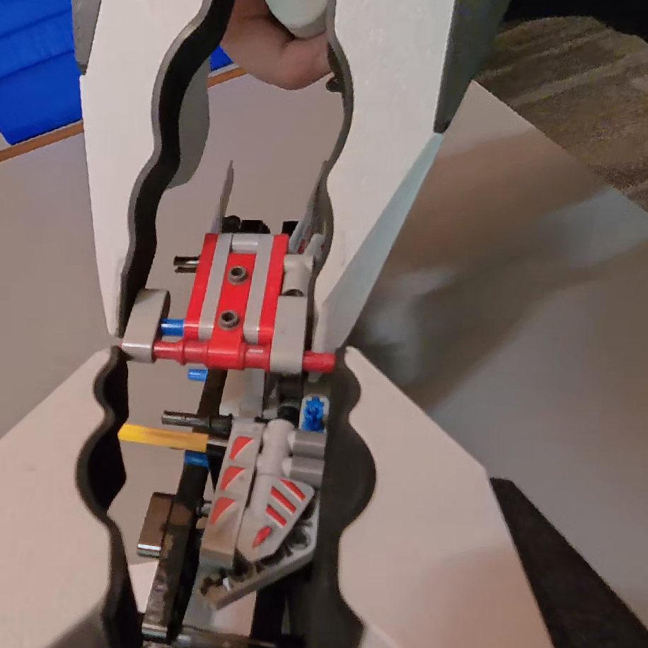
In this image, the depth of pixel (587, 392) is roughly 23.1cm.
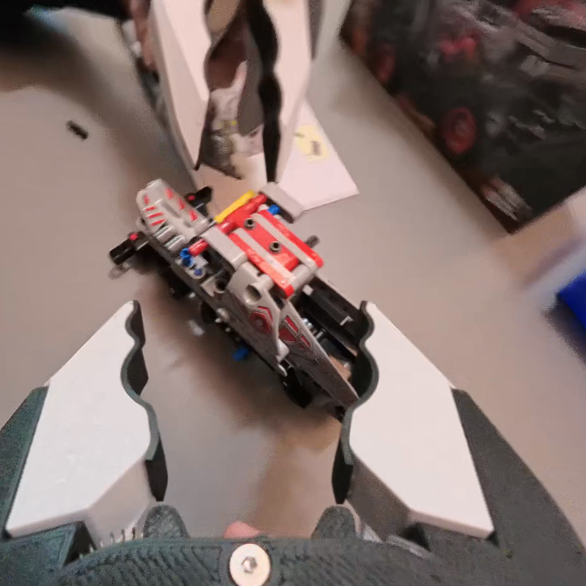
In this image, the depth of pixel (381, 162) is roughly 33.0cm.
